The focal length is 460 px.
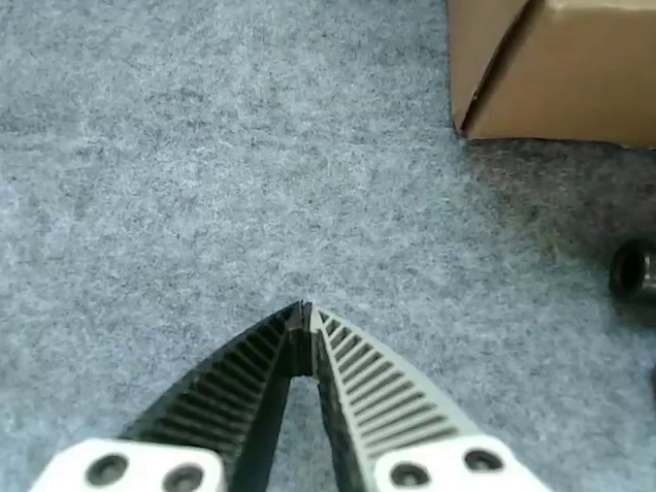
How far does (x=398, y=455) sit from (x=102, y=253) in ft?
0.354

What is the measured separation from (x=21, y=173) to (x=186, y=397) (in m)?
0.105

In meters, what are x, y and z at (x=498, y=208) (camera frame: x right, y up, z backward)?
(0.051, 0.011, -0.138)

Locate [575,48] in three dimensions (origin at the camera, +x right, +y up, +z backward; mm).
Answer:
(50, 40, -94)

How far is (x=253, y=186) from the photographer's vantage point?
5.63 inches

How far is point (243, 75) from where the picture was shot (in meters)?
0.152

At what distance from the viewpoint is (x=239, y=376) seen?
0.322ft

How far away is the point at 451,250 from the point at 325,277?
0.123 feet

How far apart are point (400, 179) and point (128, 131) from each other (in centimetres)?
8.8

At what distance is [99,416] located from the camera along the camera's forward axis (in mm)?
130

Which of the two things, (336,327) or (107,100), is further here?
(107,100)

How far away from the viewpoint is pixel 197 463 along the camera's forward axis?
7.1 cm

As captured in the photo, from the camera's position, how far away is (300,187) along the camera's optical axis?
0.142m

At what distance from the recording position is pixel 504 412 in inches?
5.00

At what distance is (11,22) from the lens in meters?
0.161

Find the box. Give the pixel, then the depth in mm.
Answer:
[555,70], 102 mm

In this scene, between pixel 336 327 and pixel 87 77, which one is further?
pixel 87 77
